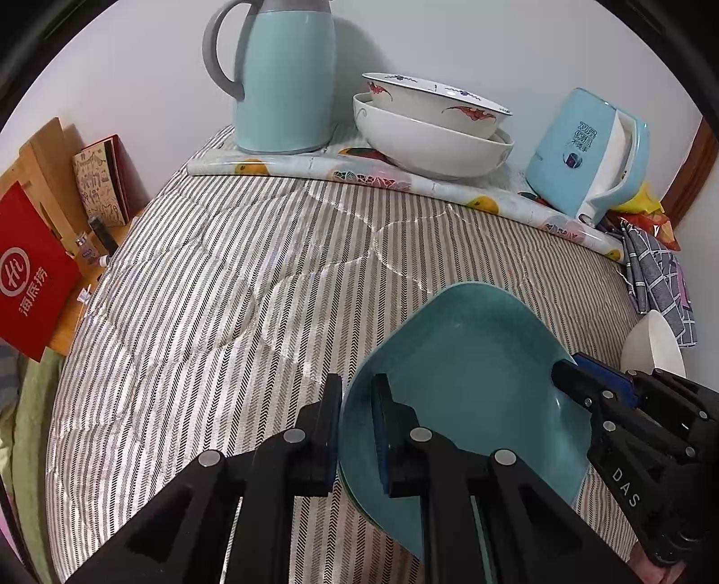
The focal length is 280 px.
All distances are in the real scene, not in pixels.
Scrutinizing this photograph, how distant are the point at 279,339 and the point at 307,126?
0.246 metres

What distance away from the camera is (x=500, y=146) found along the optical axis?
0.206 m

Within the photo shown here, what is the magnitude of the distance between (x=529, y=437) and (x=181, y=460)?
0.207 m

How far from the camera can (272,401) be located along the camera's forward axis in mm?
150

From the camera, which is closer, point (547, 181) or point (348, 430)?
point (348, 430)

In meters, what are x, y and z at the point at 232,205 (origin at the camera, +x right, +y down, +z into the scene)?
(-0.116, -0.101, 0.230)

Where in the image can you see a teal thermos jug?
[283, 77]

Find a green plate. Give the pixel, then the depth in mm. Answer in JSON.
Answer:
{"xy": [355, 499], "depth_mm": 95}

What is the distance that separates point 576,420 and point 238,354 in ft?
0.711

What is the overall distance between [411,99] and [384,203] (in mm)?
111

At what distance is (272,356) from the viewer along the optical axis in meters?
0.164

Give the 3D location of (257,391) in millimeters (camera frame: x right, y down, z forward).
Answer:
(-57, 46, 151)

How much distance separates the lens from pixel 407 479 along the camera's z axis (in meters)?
0.065

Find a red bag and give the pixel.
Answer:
(27, 279)

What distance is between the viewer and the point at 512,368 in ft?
0.471

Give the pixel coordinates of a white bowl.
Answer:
(654, 346)

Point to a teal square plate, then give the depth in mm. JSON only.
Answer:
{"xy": [468, 378], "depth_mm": 141}

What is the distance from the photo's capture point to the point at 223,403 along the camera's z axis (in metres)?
0.144

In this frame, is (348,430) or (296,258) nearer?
(348,430)

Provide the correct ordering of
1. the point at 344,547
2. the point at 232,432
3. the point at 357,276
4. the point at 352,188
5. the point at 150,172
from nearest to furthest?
the point at 344,547 → the point at 232,432 → the point at 357,276 → the point at 352,188 → the point at 150,172

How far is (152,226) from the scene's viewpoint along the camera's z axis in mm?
210

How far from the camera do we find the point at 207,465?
6.2 centimetres

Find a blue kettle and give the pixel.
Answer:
[593,157]
